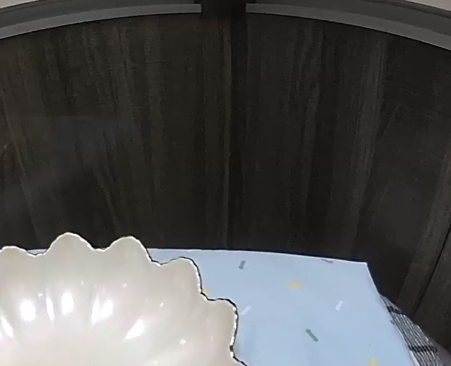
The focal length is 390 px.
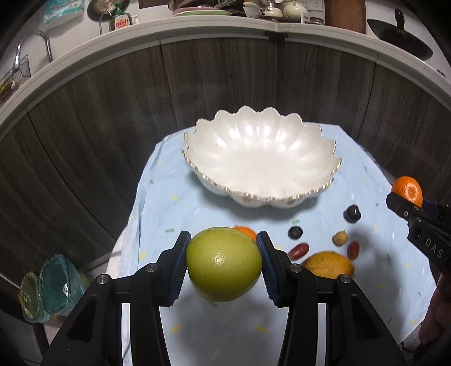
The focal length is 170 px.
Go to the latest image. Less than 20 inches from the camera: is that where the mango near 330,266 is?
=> Yes
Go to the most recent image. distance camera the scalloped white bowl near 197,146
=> 12.7 inches
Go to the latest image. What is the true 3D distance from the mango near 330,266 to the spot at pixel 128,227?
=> 11.7 inches
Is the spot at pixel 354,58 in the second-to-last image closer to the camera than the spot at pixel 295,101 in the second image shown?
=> Yes
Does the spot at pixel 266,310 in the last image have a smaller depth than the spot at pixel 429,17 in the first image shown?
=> Yes
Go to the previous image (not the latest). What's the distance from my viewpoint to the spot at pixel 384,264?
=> 17.4 inches
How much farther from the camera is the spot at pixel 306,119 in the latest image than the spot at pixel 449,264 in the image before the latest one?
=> 8.1 inches
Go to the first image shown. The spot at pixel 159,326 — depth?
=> 12.2 inches
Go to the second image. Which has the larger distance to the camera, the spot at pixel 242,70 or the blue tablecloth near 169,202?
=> The spot at pixel 242,70
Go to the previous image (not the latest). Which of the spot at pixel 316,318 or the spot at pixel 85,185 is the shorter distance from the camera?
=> The spot at pixel 316,318
